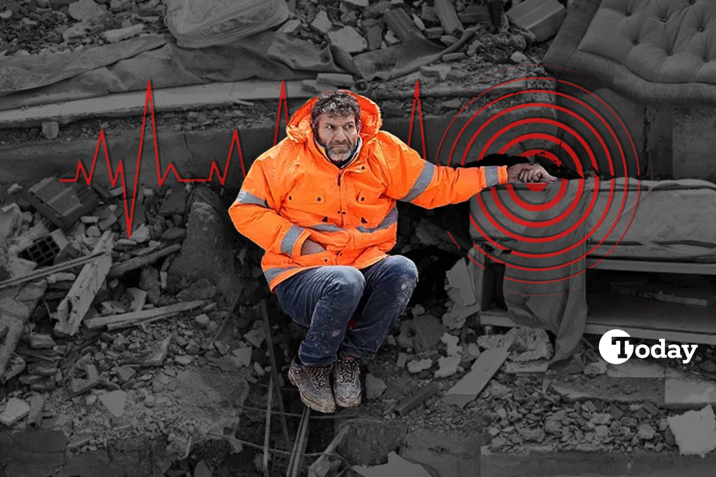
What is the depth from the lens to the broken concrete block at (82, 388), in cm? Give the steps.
Edges: (70, 385), (98, 383)
True size across the view ≈ 14.9 cm
Apparent size = √((98 - 70)² + (385 - 383)²) = 28 px
Focal length ≈ 1200 px
Depth = focal length · true size / apparent size = 1200 · 14.9 / 28 = 638.6 cm
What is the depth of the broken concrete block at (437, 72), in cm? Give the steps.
Edges: (420, 67), (446, 76)
True size across the view ≈ 16.1 cm
Apparent size = √((446 - 420)² + (76 - 67)²) = 28 px
Depth = focal length · true size / apparent size = 1200 · 16.1 / 28 = 690.0 cm
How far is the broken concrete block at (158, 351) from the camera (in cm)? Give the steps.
Edges: (171, 336), (145, 367)
True size across the view ≈ 21.6 cm
Apparent size = √((171 - 145)² + (367 - 336)²) = 40 px
Depth = focal length · true size / apparent size = 1200 · 21.6 / 40 = 648.0 cm
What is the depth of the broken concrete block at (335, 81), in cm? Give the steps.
Edges: (315, 79), (354, 81)
True size across the view ≈ 22.6 cm
Apparent size = √((354 - 315)² + (81 - 79)²) = 39 px
Depth = focal length · true size / apparent size = 1200 · 22.6 / 39 = 695.4 cm
